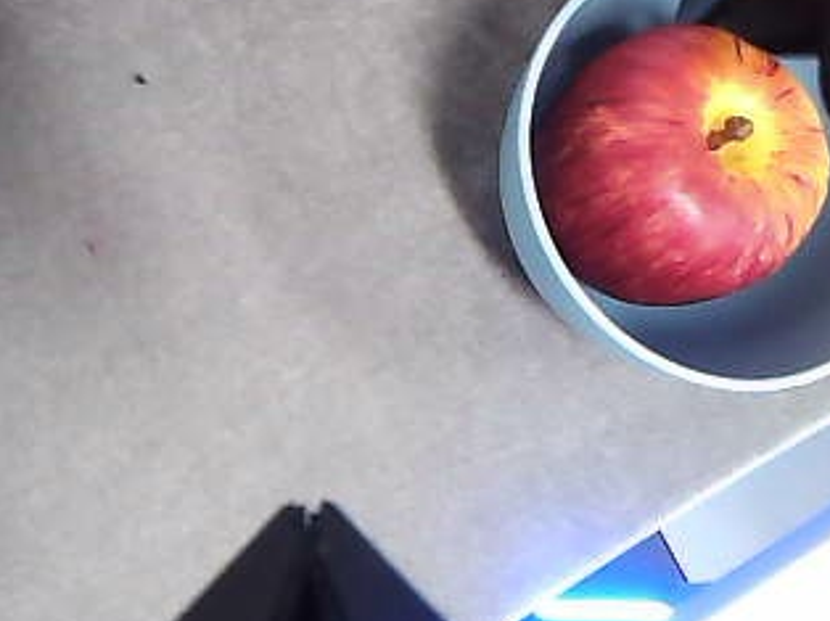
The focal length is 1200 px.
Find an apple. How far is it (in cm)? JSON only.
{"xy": [685, 146], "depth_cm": 29.9}
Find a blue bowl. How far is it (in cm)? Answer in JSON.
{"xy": [796, 326], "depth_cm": 32.6}
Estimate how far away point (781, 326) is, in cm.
32.9
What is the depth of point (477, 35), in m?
0.36
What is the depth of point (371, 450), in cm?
33.5
